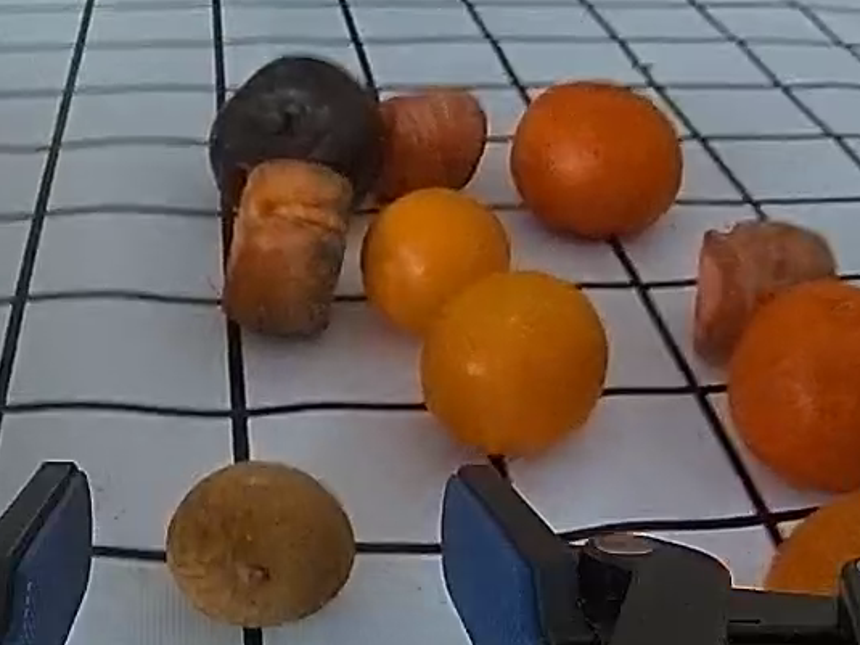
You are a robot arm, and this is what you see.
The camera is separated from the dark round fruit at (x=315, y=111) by 28.7cm.
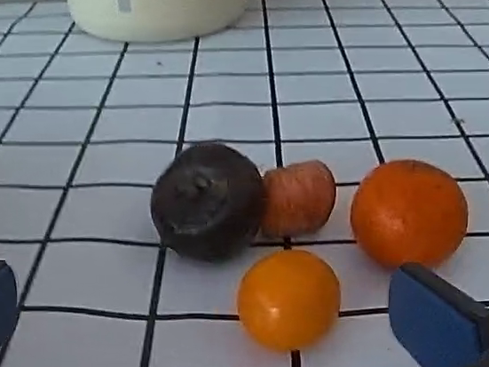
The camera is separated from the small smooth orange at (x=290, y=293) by 19.0cm.
